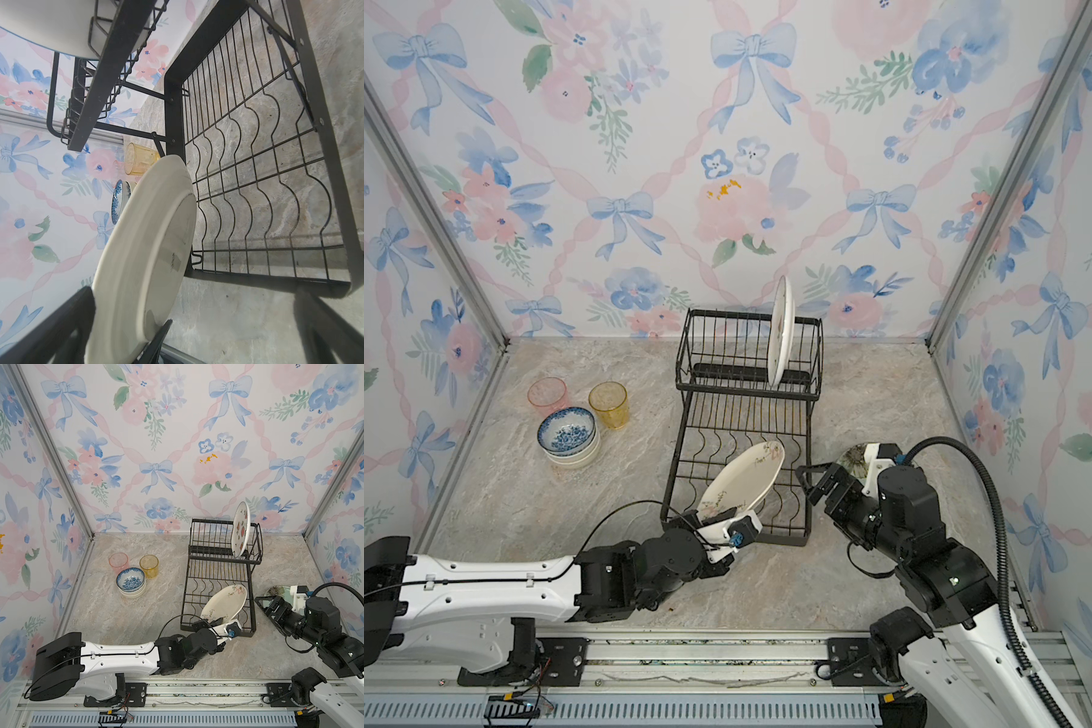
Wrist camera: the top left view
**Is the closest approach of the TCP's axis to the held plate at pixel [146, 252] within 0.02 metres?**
no

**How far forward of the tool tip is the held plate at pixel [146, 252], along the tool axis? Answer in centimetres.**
roughly 4.5 centimetres

